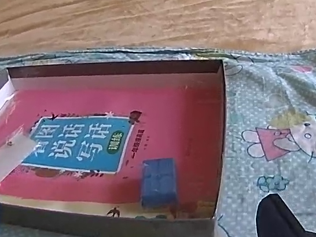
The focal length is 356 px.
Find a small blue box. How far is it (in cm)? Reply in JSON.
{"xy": [158, 181], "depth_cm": 28.8}
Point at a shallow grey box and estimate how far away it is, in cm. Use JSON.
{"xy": [106, 225], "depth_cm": 26.2}
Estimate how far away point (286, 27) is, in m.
0.537
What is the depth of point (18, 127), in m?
0.430
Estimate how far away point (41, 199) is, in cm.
32.5
